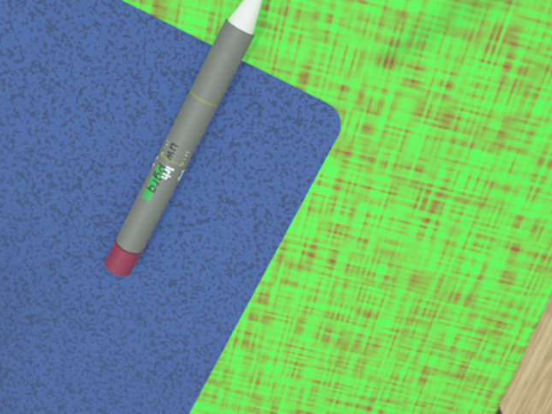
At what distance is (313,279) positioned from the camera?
269 millimetres

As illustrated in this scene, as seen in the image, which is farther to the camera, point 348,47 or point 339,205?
point 339,205

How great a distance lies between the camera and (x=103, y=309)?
28.2 cm

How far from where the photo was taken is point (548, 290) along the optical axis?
26.2 centimetres

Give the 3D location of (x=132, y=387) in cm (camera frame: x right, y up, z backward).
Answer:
(-7.3, -9.2, -29.8)

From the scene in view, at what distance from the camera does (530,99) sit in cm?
23.2

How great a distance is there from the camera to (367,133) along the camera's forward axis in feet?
0.795

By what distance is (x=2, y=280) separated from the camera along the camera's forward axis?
28.1 centimetres

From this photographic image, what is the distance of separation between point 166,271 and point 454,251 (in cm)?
13.2

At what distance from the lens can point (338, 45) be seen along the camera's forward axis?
0.757 ft

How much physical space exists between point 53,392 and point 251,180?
0.519 ft

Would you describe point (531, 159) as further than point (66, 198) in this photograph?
No

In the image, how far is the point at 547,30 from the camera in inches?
8.77

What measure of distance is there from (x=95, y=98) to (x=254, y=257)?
3.84 inches

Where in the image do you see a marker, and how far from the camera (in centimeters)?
(185, 136), 23.5 centimeters

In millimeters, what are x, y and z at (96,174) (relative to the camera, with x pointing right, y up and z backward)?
(-79, 14, -257)

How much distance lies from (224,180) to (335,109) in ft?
0.185
